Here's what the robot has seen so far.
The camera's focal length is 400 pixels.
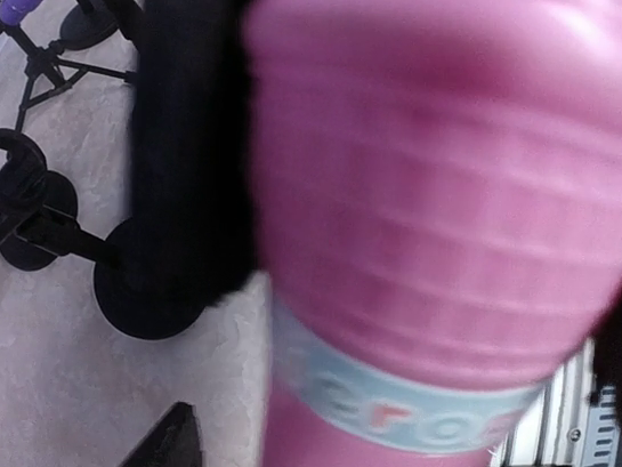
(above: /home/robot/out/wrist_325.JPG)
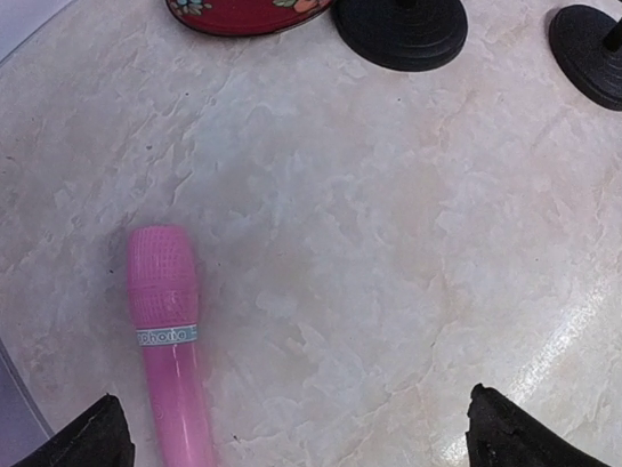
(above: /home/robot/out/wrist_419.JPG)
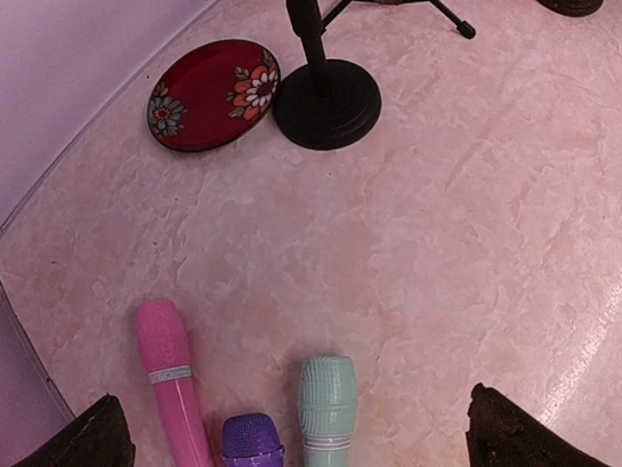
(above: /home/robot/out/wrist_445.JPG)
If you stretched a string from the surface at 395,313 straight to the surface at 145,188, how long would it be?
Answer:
The segment joining the surface at 395,313 and the surface at 145,188 has a length of 29 cm.
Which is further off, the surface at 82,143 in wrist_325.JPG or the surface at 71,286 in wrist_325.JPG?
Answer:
Measured from the camera, the farther of the surface at 82,143 in wrist_325.JPG and the surface at 71,286 in wrist_325.JPG is the surface at 82,143 in wrist_325.JPG.
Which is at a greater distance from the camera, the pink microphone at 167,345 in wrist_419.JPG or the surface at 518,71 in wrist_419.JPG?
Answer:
Comparing how far the pink microphone at 167,345 in wrist_419.JPG and the surface at 518,71 in wrist_419.JPG are from the camera, the farther is the surface at 518,71 in wrist_419.JPG.
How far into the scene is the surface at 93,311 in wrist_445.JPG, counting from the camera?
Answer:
Measured from the camera, the surface at 93,311 in wrist_445.JPG is 37 cm away.
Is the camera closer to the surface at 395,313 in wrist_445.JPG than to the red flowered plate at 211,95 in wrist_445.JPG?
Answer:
yes
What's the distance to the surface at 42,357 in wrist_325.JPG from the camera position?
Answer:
The depth of the surface at 42,357 in wrist_325.JPG is 31 cm.
